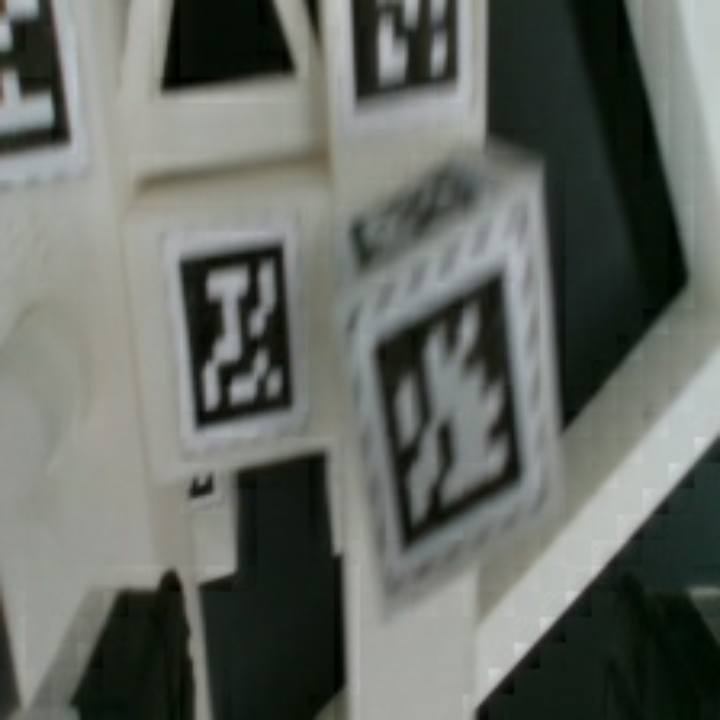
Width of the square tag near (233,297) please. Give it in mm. 25 mm.
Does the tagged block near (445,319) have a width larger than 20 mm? Yes.
